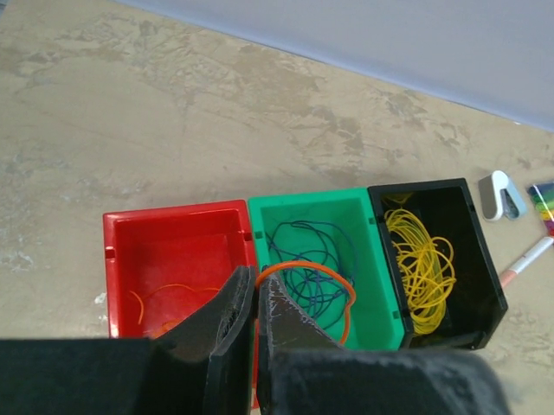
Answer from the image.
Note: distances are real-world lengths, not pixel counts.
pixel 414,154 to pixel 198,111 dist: 28.3 centimetres.
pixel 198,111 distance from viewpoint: 43.8 centimetres.
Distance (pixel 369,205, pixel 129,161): 25.6 centimetres.
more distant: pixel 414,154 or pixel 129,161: Pixel 414,154.
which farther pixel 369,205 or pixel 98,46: Pixel 98,46.
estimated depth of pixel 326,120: 47.8 centimetres.
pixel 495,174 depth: 48.1 centimetres.
